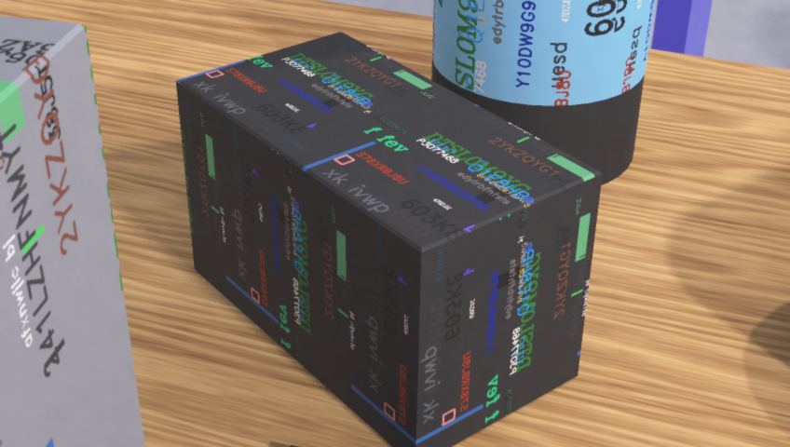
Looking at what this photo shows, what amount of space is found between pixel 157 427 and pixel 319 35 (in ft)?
0.974

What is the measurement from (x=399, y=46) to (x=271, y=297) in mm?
246

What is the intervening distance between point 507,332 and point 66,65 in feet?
0.596

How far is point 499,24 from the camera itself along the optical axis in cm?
43.4

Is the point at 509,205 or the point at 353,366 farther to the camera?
the point at 353,366

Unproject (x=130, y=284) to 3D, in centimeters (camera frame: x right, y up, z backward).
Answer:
(-9.4, -2.2, -41.3)

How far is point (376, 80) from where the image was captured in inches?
14.95

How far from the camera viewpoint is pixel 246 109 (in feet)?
1.186

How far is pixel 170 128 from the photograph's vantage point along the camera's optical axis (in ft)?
1.682

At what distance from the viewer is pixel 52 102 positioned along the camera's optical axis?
183 mm

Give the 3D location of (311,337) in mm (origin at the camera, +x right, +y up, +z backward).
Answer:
(-26, -36, -362)

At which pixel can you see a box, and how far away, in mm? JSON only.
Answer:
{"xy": [389, 235], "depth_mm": 306}

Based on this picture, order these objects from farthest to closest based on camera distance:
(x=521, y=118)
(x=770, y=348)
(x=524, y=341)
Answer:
(x=521, y=118) > (x=770, y=348) > (x=524, y=341)

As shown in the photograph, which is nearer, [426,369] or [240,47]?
[426,369]

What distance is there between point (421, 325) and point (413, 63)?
28.3 centimetres

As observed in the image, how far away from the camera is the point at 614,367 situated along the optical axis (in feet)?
1.237

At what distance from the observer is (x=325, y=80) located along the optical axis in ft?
1.245

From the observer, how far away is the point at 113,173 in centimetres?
47.8
